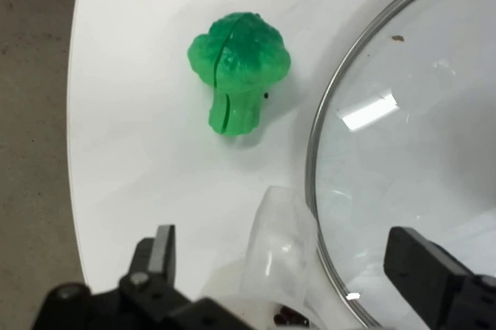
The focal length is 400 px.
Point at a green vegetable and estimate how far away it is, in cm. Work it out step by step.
Pixel: (239, 58)
Edge pixels: (206, 83), (290, 57)
Span in the image = √((290 - 206)² + (83 - 57)²) = 88 px
Actual span ≈ 4.3 cm
Distance from the camera = focal length · actual span / span in the image = 400 · 4.3 / 88 = 19.5 cm
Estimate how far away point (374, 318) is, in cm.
24.6
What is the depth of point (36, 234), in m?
1.08
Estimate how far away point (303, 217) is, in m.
0.23
